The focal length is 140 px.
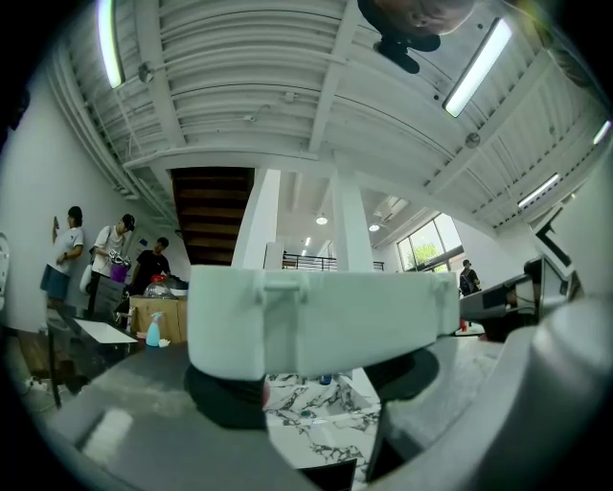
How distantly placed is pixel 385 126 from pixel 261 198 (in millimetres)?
1571

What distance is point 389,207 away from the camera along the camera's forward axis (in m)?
5.108

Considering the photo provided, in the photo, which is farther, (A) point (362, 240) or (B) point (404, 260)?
(B) point (404, 260)

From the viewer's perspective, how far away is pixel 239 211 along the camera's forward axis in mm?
1955

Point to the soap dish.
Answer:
[321,322]

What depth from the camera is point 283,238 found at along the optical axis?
6.201 meters

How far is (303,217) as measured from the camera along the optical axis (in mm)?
6111

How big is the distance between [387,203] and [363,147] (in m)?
4.181

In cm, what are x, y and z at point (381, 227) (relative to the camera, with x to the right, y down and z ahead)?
(324.2, -102.6, 622.2)

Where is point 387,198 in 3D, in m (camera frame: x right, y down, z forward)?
(2.735, -1.867, 4.673)

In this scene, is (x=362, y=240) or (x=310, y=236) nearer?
(x=362, y=240)

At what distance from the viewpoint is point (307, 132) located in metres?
1.340

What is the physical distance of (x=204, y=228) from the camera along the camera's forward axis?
1.959m

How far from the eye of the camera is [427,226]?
483.7 cm

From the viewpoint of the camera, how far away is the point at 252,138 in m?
1.327

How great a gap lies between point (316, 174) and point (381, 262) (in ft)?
21.457

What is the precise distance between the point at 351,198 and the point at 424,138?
1.296 meters

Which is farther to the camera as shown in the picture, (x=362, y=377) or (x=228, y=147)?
(x=228, y=147)
